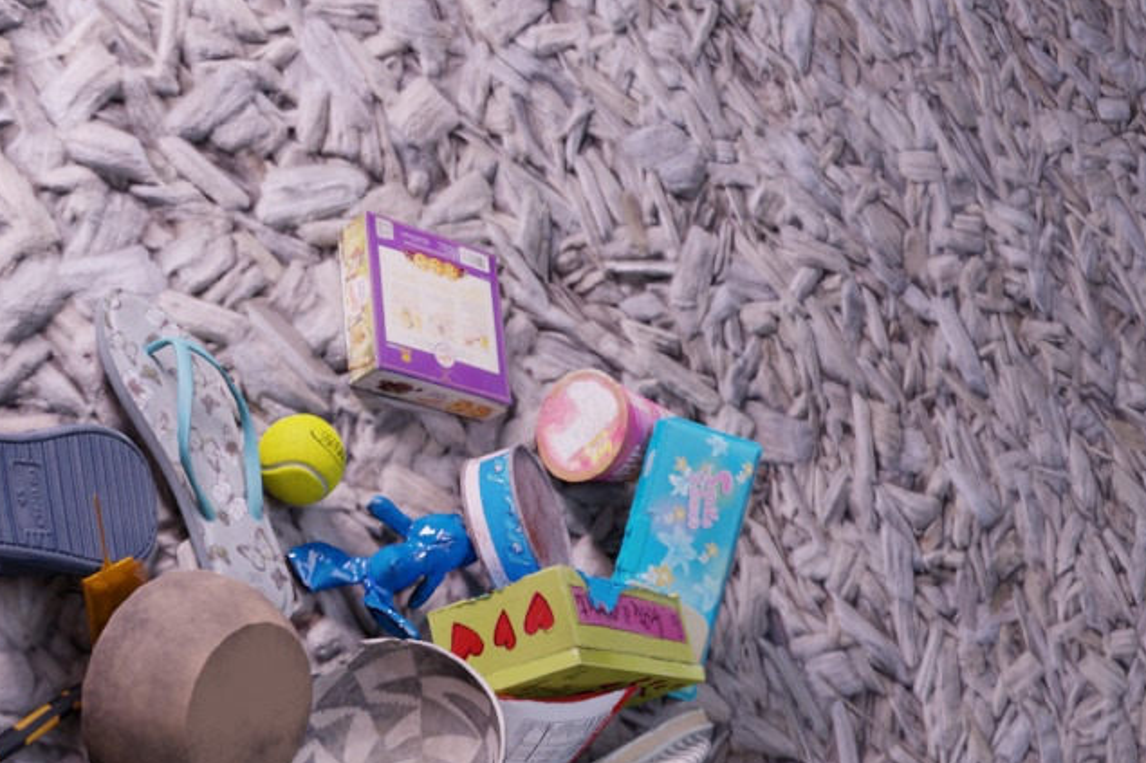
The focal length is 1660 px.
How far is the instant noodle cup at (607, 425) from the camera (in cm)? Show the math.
Edges: (540, 407), (642, 456)
Real size ≈ 9.9 cm
Size in the image = √((642 - 540)² + (456 - 407)²) = 113 px
Distance from the camera = focal length · real size / size in the image = 1660 · 9.9 / 113 = 145.4 cm
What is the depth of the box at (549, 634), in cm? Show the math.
Edges: (428, 625), (691, 637)
Real size ≈ 19.9 cm
Size in the image = √((691 - 428)² + (637 - 625)²) = 263 px
Distance from the camera = focal length · real size / size in the image = 1660 · 19.9 / 263 = 125.6 cm
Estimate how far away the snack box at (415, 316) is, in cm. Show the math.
Edges: (419, 228), (419, 408)
Real size ≈ 14.9 cm
Size in the image = 408 - 228 = 180 px
Distance from the camera = focal length · real size / size in the image = 1660 · 14.9 / 180 = 137.4 cm
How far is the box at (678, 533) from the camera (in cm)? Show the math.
Edges: (755, 441), (704, 624)
Real size ≈ 16.3 cm
Size in the image = √((755 - 704)² + (624 - 441)²) = 190 px
Distance from the camera = focal length · real size / size in the image = 1660 · 16.3 / 190 = 142.4 cm
